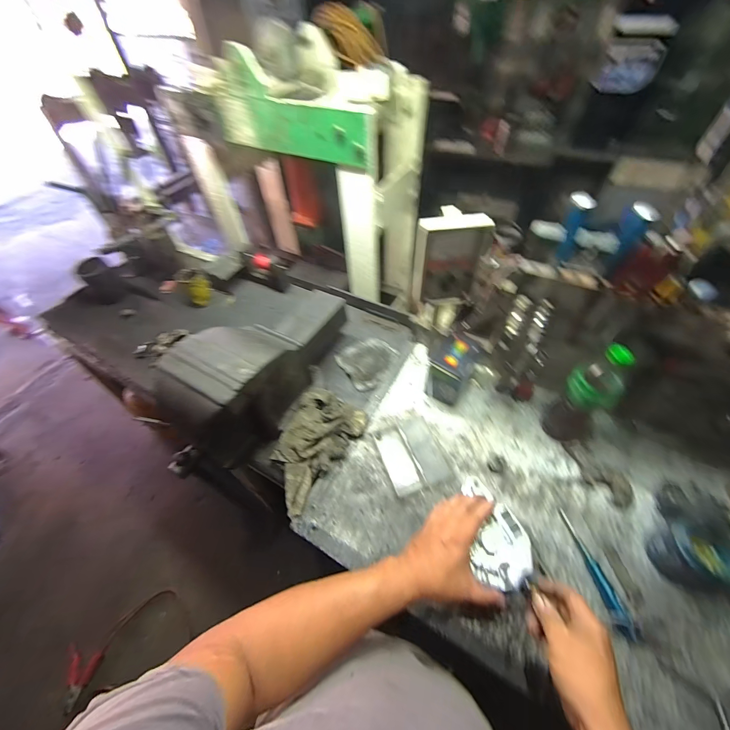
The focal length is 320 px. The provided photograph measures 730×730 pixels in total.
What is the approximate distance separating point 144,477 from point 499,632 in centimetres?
175.2

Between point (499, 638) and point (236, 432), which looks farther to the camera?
point (236, 432)

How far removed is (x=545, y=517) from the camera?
0.648m

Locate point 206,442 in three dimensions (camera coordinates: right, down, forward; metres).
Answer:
(-0.330, 0.160, 0.664)

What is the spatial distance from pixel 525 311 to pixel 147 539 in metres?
1.938

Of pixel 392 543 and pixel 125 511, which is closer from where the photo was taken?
pixel 392 543

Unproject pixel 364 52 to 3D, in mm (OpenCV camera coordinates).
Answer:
(-2, -963, 984)

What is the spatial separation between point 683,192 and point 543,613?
170.1 cm

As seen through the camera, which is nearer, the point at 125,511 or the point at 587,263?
the point at 587,263

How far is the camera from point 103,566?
4.927 ft

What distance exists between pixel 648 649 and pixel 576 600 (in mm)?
255

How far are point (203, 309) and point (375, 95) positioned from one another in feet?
2.882

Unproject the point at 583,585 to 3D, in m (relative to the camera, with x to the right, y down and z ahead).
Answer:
(0.394, 0.396, 0.575)

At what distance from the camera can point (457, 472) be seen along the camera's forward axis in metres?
0.713

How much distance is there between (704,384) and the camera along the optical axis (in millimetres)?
590

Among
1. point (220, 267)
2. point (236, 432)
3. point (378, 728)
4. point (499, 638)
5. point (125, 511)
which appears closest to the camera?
point (378, 728)

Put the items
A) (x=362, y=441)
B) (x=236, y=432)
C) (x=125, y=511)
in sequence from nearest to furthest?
(x=236, y=432)
(x=362, y=441)
(x=125, y=511)

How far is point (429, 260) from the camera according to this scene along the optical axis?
2.009 feet

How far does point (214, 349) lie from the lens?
673 mm

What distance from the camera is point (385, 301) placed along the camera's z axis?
1488 mm

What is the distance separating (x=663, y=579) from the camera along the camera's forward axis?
1.865 feet

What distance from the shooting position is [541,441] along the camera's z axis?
0.747 meters

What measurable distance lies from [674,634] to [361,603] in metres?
0.541
